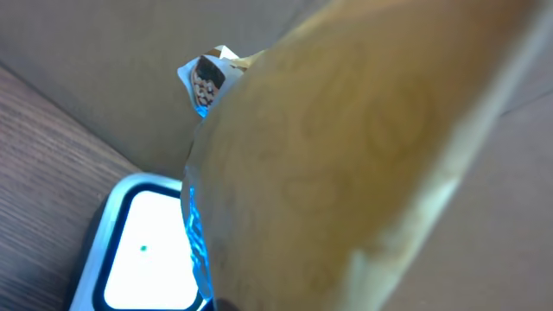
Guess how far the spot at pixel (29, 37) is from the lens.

Around 25.2 cm.

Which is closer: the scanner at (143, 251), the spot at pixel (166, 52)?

The scanner at (143, 251).

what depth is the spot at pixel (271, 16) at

Around 19.3 cm.

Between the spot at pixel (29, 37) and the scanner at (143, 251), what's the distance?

Around 22.6 cm.

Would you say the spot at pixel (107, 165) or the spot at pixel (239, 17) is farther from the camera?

The spot at pixel (107, 165).

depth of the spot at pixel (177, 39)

Around 21.9 cm.

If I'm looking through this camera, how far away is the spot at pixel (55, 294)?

Around 20.4 cm.

